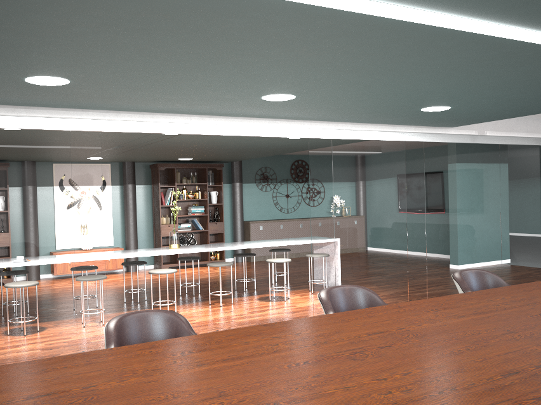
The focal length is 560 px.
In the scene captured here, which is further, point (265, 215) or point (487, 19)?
point (265, 215)

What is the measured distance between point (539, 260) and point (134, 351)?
6530 millimetres

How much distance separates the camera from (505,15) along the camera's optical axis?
2.35 meters

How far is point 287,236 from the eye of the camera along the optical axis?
1182cm

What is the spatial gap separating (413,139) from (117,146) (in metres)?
3.76

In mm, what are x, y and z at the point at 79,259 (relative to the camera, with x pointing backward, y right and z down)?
(-4492, -1525, 457)

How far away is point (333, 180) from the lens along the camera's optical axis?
18.8ft

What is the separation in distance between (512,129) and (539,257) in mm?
1743

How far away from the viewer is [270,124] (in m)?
5.25

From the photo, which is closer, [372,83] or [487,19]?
[487,19]

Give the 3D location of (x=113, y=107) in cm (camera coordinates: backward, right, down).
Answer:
(-435, -121, -73)

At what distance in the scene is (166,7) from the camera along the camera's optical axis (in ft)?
7.01

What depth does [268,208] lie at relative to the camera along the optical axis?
475 inches

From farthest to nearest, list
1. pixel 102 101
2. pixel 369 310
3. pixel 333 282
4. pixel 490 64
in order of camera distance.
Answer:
pixel 333 282, pixel 102 101, pixel 490 64, pixel 369 310

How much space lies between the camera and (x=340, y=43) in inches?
107

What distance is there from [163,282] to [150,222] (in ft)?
7.22

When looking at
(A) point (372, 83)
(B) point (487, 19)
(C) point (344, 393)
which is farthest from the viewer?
(A) point (372, 83)

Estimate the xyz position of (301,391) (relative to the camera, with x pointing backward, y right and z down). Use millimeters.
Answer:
(-1717, 96, 579)

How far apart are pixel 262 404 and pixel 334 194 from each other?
13.8 ft

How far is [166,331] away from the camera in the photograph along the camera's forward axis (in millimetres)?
2746

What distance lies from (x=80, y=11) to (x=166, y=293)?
6.06 meters

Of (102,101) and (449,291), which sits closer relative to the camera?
(102,101)

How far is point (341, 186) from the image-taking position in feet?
18.9
